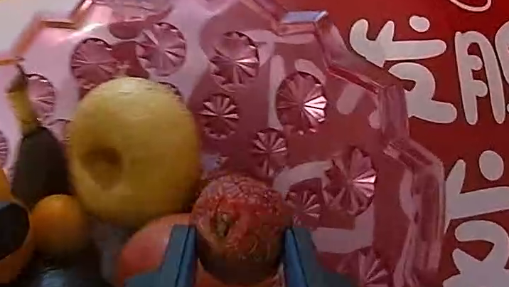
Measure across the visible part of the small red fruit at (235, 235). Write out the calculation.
True size ~ 3.0 cm
Endpoints: (222, 280), (252, 178)
Apparent size = sqrt((252 - 222)**2 + (280 - 178)**2) = 106 px
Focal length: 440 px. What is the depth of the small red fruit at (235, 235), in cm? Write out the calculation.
Distance from the camera = focal length * true size / apparent size = 440 * 3.0 / 106 = 12.5 cm
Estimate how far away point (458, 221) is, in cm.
19.5
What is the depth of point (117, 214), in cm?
18.6
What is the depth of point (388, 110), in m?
0.158
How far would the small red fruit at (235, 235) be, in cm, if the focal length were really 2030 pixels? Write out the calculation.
Distance from the camera = focal length * true size / apparent size = 2030 * 3.0 / 106 = 57.5 cm
